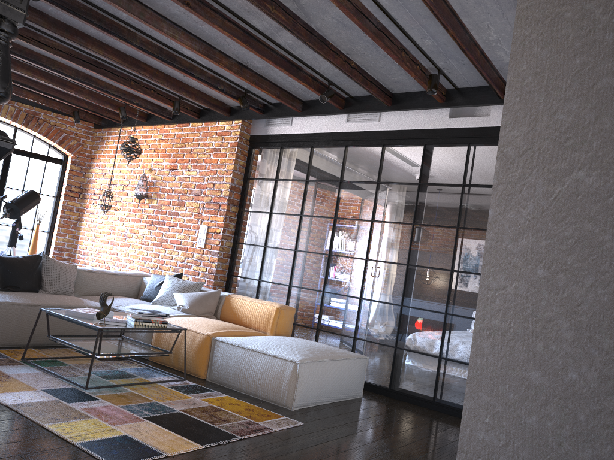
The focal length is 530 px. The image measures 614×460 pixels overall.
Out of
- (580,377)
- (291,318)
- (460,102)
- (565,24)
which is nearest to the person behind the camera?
(580,377)

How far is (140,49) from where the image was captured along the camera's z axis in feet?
14.7

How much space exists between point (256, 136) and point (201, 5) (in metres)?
2.51

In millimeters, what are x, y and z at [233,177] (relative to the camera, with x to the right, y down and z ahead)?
(-833, -634, 6031)

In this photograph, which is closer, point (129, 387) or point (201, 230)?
point (129, 387)

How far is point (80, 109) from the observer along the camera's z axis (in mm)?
7360

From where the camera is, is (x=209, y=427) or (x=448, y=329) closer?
(x=209, y=427)

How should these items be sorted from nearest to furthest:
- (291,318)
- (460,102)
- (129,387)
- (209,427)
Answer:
(209,427), (129,387), (460,102), (291,318)

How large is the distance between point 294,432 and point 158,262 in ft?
12.5

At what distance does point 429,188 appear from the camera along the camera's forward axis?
481 cm

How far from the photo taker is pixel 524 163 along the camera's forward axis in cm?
63

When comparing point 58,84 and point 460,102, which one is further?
point 58,84

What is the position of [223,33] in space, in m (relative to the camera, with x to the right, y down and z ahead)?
(-0.61, -1.47, 3.90)

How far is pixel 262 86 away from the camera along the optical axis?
4984 millimetres

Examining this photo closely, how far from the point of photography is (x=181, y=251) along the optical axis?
20.7 ft

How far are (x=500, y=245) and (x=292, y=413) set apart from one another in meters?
3.29

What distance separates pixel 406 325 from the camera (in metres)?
4.73

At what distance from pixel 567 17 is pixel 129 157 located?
647cm

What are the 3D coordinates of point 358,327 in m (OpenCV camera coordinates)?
(0.49, 0.89, 5.01)

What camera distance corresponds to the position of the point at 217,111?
598 centimetres

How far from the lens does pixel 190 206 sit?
632 centimetres

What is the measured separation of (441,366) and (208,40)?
334cm

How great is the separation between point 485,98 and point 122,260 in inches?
192
